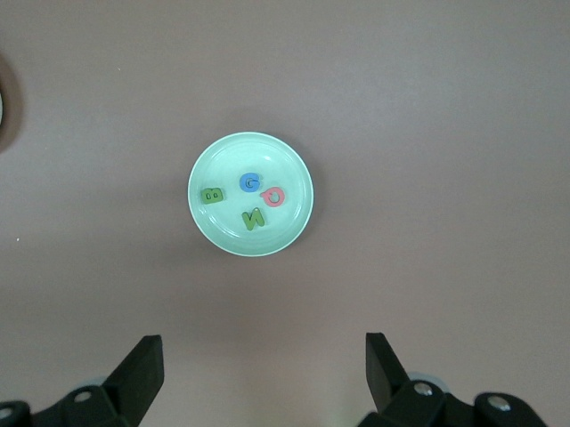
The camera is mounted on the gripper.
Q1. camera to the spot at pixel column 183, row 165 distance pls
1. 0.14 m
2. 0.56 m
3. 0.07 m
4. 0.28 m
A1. 2.

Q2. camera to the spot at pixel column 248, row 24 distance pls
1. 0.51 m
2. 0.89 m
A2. 1.

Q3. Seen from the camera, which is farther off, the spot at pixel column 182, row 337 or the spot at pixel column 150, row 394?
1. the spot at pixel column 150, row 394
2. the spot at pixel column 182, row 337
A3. 2.

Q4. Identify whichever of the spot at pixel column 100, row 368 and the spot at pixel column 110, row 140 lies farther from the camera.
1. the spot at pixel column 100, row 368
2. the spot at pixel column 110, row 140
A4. 1.

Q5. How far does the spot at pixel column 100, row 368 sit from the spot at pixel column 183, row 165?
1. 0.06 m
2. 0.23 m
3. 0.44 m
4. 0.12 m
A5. 3.

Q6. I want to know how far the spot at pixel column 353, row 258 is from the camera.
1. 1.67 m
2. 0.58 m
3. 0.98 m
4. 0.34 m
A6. 2.

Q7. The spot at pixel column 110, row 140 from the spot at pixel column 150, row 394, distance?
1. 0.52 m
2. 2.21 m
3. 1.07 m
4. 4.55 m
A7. 1.

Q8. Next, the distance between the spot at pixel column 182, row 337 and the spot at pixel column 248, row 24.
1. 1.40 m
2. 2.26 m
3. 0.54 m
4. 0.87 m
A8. 3.

